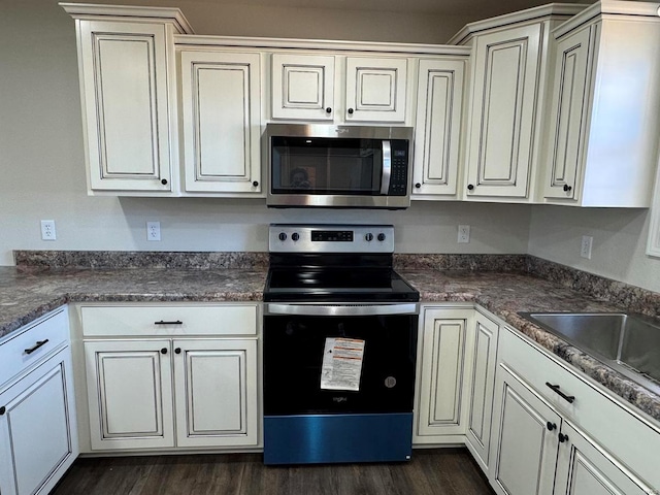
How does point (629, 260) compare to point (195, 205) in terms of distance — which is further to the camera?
point (195, 205)

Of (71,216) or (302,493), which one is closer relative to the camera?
(302,493)

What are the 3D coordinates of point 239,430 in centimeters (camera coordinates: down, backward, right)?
(89, -193, -44)

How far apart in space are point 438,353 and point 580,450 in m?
0.79

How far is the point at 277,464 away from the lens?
1942 mm

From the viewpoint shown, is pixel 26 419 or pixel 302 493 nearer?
pixel 26 419

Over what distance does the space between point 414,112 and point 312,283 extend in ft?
3.31

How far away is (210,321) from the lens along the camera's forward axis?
1.84 meters

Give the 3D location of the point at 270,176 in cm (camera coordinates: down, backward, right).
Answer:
(-34, -194, -29)

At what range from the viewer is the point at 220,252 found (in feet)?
7.69

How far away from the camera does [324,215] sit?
2.38m

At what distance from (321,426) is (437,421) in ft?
1.96

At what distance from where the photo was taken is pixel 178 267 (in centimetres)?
232

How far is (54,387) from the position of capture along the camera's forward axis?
1.67 metres

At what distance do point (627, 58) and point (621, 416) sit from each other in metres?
1.33

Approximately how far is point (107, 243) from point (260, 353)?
3.82 ft

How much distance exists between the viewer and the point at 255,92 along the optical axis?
197 centimetres

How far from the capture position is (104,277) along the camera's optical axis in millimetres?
2049

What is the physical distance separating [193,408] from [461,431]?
52.7 inches

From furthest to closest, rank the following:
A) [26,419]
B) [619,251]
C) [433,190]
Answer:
[433,190] > [619,251] > [26,419]

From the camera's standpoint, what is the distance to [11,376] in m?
1.42

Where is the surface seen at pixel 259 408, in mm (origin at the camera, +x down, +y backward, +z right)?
(778, -1921, -341)

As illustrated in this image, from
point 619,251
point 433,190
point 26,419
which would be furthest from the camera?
point 433,190
